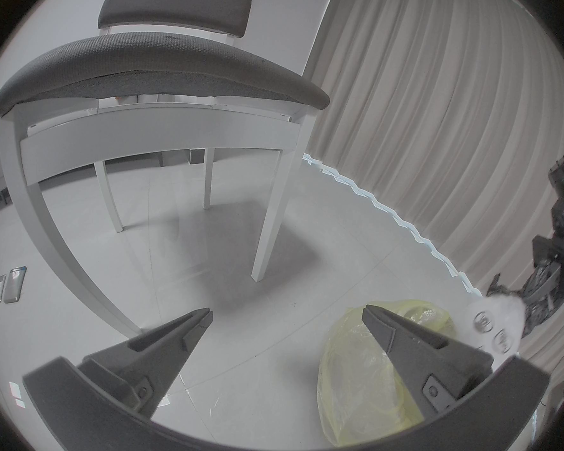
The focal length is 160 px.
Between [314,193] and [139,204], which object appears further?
[314,193]

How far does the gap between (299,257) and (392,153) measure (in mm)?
1204

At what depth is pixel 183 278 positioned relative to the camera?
38.4 centimetres

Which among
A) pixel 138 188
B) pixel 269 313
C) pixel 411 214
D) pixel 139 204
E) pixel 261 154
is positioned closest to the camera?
pixel 269 313

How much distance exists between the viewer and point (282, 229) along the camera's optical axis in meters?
0.666

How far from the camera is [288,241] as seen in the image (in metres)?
0.614

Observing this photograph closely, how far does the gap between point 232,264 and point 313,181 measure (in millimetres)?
945

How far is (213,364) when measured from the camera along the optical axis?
256 mm

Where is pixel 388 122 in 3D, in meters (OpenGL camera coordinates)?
(0.838, 0.817, -1.038)

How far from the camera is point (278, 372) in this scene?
0.275m

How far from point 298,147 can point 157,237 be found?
0.500m

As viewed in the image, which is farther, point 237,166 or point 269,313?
point 237,166

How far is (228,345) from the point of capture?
0.970 feet

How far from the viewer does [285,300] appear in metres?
0.425

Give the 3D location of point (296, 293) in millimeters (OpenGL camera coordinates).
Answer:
(41, -194, -448)

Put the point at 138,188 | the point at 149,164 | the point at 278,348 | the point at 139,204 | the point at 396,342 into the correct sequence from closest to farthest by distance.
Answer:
1. the point at 396,342
2. the point at 278,348
3. the point at 139,204
4. the point at 138,188
5. the point at 149,164

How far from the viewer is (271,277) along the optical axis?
1.541 feet

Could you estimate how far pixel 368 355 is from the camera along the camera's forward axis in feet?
0.473

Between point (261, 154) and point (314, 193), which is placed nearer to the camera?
point (314, 193)

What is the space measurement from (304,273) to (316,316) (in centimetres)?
14.5

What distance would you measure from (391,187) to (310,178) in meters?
0.649

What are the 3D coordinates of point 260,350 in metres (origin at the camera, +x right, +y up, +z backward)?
(-0.048, -0.275, -0.305)

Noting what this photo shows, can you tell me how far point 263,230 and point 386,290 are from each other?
54.0 centimetres
